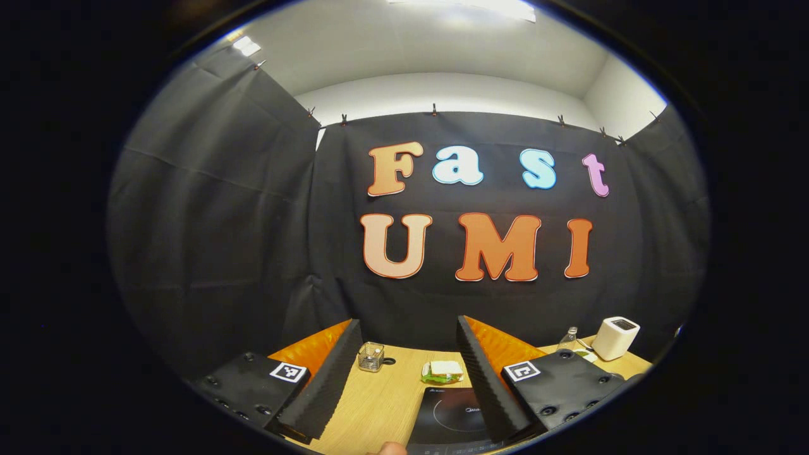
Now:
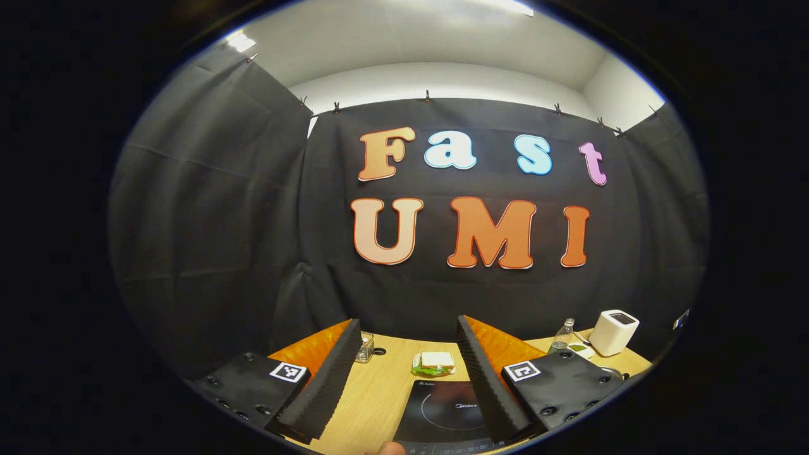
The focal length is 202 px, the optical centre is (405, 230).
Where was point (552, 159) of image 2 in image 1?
[556, 173]
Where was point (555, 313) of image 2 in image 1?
[559, 322]
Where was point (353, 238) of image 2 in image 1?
[363, 253]
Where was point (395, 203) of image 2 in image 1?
[405, 219]
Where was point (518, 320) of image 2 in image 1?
[523, 328]
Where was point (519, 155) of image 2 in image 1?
[525, 170]
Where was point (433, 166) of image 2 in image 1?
[441, 182]
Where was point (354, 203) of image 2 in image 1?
[363, 218]
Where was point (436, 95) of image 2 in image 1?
[443, 109]
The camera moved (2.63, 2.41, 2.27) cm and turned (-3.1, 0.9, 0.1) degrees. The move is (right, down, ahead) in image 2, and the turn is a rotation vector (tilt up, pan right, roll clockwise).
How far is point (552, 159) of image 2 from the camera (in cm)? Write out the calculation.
Match in image 1: (556, 173)
Lens distortion: too large to triangulate
Depth ≈ 70.3 cm
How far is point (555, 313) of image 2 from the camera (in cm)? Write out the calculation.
Match in image 1: (559, 322)
Lens distortion: too large to triangulate
Depth ≈ 63.0 cm
